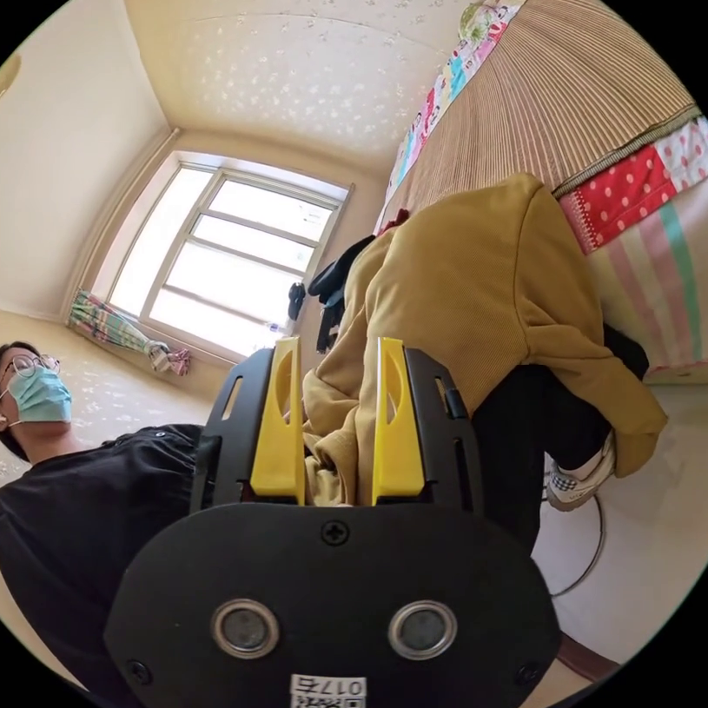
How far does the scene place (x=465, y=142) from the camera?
1.631 feet

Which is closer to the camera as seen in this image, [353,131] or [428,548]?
[428,548]

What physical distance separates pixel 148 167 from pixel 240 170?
1147 millimetres

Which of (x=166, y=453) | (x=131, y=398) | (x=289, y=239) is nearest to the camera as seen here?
(x=166, y=453)

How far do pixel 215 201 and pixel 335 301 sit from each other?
236.7 centimetres

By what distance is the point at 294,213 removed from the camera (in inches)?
94.83

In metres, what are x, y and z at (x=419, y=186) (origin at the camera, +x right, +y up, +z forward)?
(0.286, 0.696, 0.867)

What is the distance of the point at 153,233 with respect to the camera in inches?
79.15

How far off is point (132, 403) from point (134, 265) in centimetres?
195.4

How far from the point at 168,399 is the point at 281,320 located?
4.276 feet

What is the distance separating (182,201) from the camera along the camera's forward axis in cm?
208.3

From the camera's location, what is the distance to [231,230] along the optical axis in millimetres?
2272

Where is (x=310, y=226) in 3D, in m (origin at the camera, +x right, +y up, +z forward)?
(-0.463, 1.408, 2.447)

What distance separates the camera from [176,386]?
1886 millimetres

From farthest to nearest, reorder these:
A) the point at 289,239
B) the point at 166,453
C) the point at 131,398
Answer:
the point at 289,239 → the point at 131,398 → the point at 166,453

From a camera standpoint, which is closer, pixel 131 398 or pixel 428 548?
pixel 428 548

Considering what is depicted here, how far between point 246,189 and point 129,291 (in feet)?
5.93

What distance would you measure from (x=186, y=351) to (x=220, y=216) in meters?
1.56

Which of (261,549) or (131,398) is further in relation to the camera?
(131,398)

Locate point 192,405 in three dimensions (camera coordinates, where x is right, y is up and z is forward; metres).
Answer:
(-1.265, -0.414, 1.640)

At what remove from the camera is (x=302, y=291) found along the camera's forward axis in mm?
2208

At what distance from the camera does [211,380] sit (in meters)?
2.03

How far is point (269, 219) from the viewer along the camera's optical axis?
7.721 ft
